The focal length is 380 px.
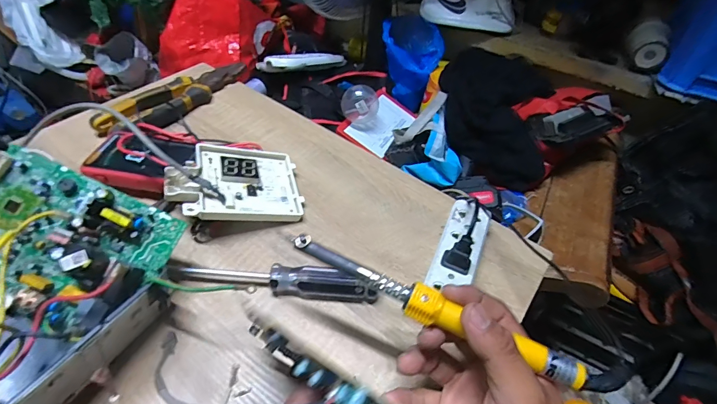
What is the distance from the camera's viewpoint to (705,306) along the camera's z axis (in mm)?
851

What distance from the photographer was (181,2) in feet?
2.992

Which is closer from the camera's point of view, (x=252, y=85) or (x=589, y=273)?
(x=589, y=273)

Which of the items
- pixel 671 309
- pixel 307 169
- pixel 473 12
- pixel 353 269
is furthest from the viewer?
pixel 473 12

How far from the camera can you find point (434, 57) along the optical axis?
101.7 centimetres

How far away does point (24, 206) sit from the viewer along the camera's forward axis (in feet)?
1.005

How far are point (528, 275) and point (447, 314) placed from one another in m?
0.183

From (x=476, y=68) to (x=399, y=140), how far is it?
0.852ft

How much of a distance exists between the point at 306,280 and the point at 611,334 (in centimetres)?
97.6

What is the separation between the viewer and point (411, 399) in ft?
0.874

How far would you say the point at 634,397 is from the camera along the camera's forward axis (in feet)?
3.420

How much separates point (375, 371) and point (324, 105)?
0.866m

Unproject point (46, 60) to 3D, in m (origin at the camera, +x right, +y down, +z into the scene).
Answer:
(-0.882, -0.399, 1.054)

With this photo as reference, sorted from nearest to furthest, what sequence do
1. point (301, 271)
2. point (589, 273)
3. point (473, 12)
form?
point (301, 271), point (589, 273), point (473, 12)

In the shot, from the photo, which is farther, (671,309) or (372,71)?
(372,71)

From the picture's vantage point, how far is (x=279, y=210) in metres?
0.408

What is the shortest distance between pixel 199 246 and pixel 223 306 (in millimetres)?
75

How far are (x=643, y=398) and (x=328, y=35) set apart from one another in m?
1.435

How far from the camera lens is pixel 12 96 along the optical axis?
1.380m

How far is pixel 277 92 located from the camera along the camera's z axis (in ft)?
3.665

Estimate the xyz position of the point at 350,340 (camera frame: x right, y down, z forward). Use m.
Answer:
(-0.007, 0.123, 0.333)

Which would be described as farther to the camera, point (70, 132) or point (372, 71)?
point (372, 71)

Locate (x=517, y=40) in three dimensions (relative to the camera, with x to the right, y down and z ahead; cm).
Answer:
(43.1, -43.8, 103.3)
